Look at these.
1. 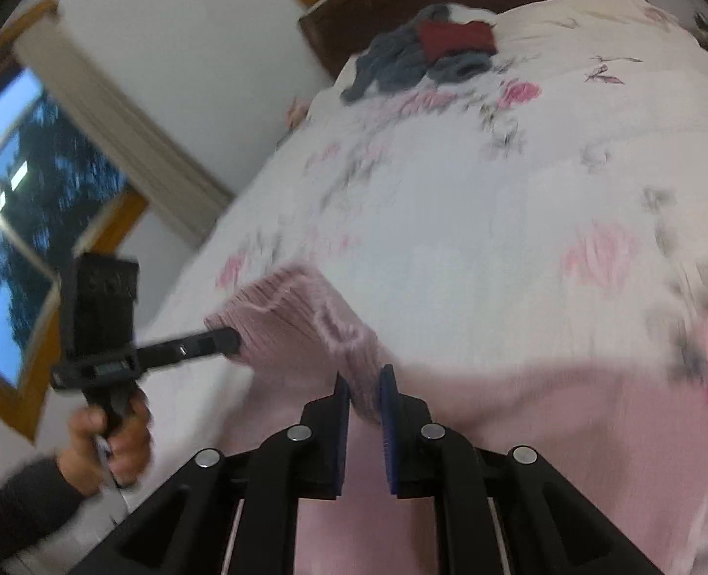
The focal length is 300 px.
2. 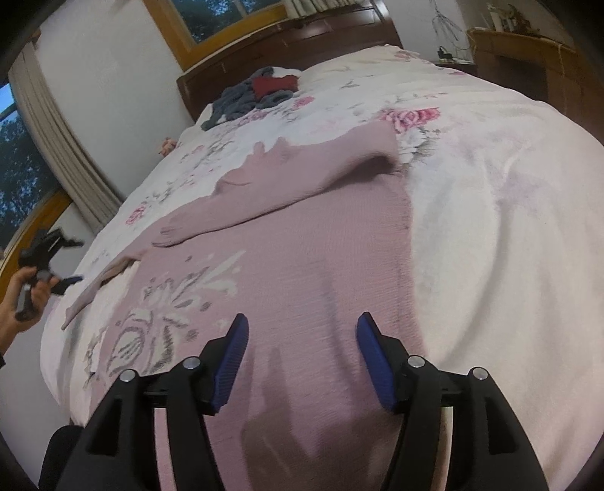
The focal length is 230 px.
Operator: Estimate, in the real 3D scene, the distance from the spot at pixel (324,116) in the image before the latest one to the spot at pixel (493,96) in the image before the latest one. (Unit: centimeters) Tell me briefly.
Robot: Just about 79.2 centimeters.
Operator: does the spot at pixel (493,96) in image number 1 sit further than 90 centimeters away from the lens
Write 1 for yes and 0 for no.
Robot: 0
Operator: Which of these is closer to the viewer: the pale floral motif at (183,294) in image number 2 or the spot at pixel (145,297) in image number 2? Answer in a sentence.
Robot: The pale floral motif at (183,294) in image number 2 is closer to the camera.
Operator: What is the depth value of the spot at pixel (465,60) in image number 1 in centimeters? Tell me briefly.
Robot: Estimated at 55.9 centimeters.
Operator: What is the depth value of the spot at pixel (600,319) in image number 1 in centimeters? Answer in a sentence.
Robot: That's 16.2 centimeters.
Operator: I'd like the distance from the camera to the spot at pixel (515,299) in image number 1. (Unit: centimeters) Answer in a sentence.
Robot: It's roughly 22.5 centimeters from the lens.
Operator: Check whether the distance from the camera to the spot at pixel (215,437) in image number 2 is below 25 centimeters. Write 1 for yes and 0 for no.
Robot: 1
